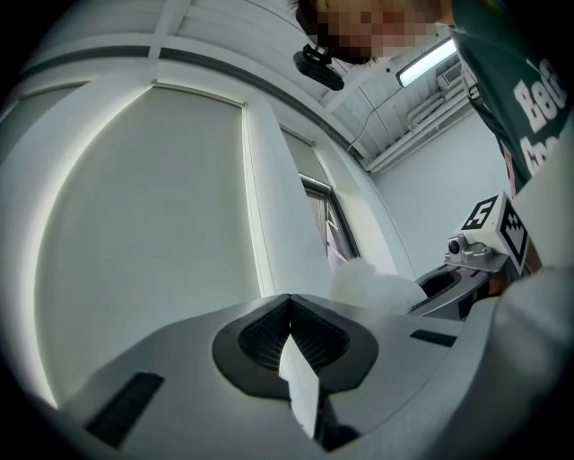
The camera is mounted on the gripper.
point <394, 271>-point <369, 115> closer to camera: point <394, 271>
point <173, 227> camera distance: 12.9 inches
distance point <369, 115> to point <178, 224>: 92.6 inches
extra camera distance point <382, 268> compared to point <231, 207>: 14.4 inches
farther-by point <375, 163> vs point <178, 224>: 59.5 inches
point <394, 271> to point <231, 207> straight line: 41.5 inches
